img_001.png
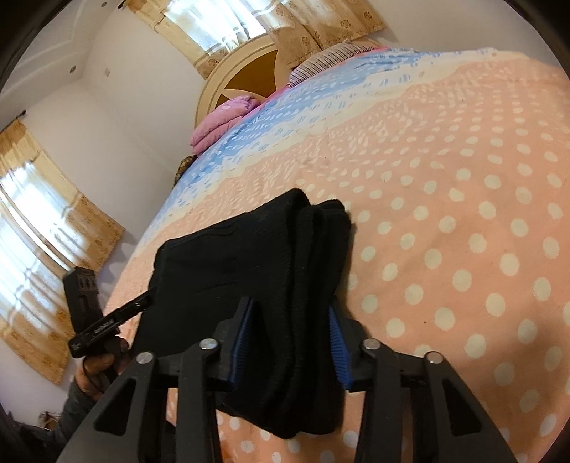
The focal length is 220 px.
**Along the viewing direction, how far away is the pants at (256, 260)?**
About 14.1 cm.

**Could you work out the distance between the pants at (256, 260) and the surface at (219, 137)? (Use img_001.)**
About 162.2 cm.

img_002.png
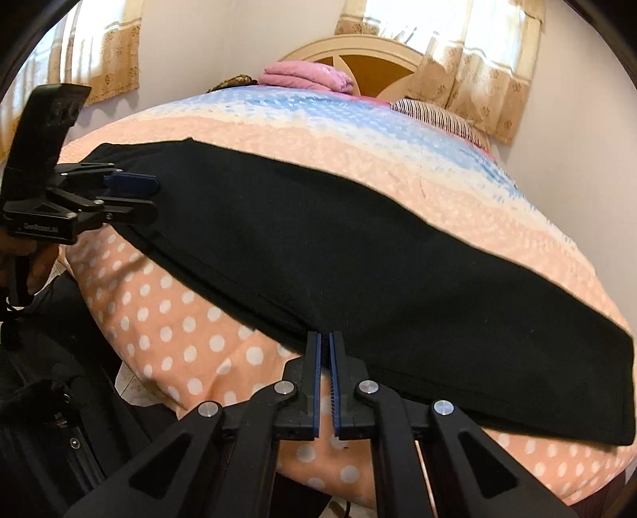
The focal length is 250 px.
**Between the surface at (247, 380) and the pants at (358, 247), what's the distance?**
About 10.2 cm.

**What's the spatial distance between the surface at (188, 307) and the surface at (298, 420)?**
About 8.9 cm.

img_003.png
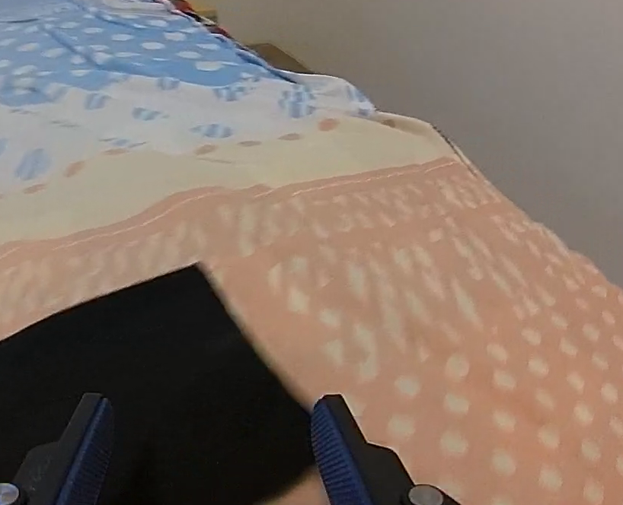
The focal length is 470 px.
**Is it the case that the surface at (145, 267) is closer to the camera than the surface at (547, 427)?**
No.

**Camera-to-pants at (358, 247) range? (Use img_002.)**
About 15.5 cm.

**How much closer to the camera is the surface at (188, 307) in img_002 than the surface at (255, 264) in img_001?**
2.2 cm.

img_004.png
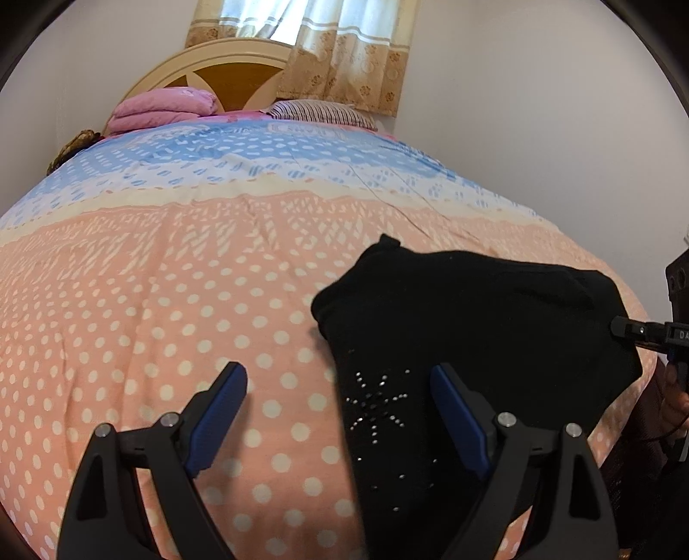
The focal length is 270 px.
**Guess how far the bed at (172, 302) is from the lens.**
About 15.8 cm.

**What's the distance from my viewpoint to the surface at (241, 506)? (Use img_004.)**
About 8.0 cm.

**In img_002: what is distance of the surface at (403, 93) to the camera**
About 135.9 cm.

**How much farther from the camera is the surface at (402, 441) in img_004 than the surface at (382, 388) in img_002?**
3.1 cm.

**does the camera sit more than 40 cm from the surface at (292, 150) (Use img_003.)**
No.

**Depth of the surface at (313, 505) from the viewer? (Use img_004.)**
About 8.8 cm.

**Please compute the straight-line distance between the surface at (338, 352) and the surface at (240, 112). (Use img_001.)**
About 165.9 cm.

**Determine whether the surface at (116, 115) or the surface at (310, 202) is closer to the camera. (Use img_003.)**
The surface at (310, 202).

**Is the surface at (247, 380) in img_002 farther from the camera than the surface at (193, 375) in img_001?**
Yes.

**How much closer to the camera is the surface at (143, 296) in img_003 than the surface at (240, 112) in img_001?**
116.0 cm.

